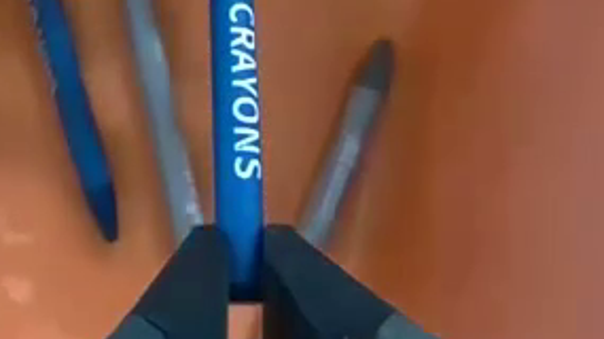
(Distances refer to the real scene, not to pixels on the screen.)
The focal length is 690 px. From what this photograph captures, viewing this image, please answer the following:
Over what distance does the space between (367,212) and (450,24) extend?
0.053m

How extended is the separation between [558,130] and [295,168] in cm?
6.6

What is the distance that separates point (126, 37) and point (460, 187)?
0.292 feet

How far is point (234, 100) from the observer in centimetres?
10.6

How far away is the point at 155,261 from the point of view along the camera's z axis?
17.4cm

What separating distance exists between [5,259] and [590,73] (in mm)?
135

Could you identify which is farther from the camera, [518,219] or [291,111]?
[291,111]

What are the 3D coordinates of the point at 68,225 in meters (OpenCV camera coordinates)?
(-0.059, 0.014, 0.167)

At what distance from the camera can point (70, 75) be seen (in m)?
0.160

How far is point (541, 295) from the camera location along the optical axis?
13.9 cm

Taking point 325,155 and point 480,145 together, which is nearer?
point 480,145

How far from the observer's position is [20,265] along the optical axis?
0.536ft

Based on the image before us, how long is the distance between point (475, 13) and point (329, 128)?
0.149 feet

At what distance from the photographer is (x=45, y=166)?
0.164m

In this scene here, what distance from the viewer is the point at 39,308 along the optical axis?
0.165 meters

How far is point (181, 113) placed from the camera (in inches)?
6.85

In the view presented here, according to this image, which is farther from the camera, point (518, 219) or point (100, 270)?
point (100, 270)

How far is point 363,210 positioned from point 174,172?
0.170ft

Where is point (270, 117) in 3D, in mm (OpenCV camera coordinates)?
(-9, -14, 181)

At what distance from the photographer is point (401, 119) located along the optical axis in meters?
0.187

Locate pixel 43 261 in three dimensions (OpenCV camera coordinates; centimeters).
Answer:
(-6.5, 2.3, 16.5)
